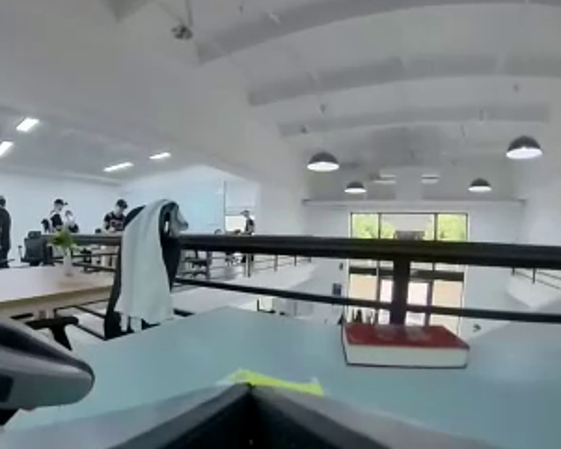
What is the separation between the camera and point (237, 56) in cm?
388.4

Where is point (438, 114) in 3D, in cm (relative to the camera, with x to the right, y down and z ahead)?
(294.7, -207.5, 481.6)

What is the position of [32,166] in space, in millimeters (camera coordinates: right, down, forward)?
(-4816, -1248, 4374)

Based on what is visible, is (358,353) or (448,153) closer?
(358,353)

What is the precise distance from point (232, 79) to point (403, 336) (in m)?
4.78

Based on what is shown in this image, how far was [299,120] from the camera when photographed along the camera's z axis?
18.377ft

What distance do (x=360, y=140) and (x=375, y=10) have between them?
3251 millimetres

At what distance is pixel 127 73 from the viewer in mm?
2945

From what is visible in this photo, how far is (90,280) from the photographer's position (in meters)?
1.33

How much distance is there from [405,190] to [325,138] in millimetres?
2096

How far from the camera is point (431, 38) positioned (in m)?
3.32

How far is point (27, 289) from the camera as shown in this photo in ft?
3.25

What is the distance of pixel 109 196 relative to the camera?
18.541 ft

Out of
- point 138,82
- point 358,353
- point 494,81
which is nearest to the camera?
point 358,353

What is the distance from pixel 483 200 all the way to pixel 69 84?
7.25 metres

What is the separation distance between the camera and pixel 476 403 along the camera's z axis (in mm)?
379

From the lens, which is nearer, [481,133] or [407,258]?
[407,258]

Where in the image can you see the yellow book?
(269, 382)
